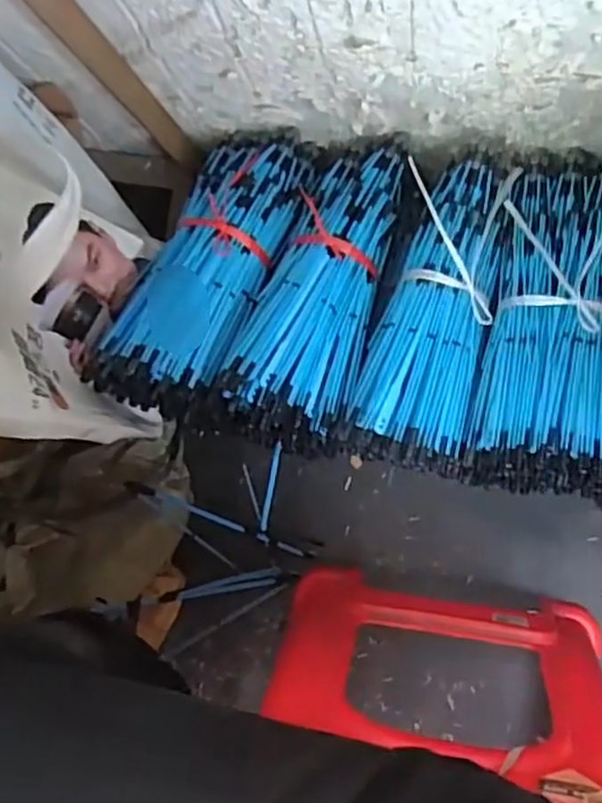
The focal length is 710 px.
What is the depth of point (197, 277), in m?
0.681
